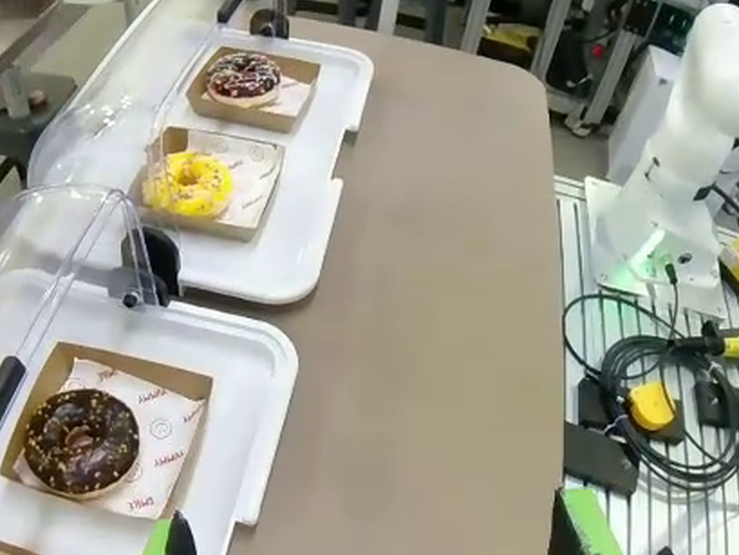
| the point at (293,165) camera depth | 74 centimeters |
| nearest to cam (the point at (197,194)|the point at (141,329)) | The point at (141,329) |
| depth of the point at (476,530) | 50 centimeters |
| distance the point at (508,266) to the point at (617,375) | 24 centimeters |
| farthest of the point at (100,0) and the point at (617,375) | The point at (100,0) |
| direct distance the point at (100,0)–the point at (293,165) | 59 centimeters |
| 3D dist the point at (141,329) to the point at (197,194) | 16 centimeters |
